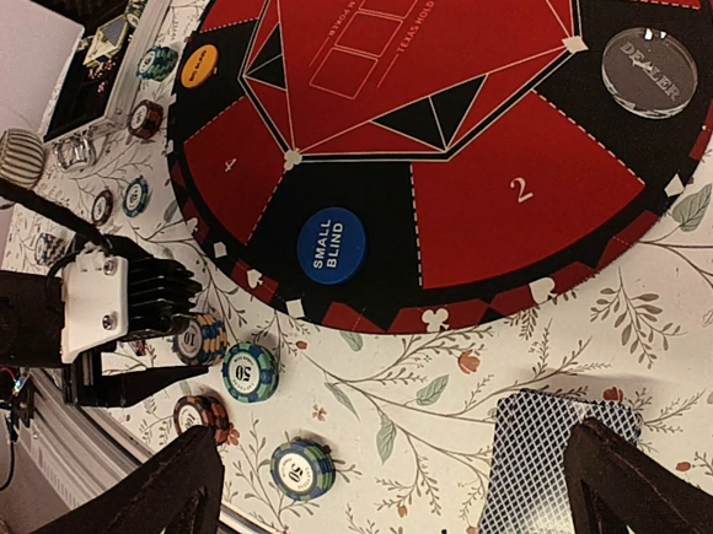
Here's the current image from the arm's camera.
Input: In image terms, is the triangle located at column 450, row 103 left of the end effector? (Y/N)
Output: N
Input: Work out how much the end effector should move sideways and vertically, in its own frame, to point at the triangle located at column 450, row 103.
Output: right by 1.5 in, up by 2.2 in
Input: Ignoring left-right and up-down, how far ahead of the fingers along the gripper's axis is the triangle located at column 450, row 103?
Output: 7.8 in
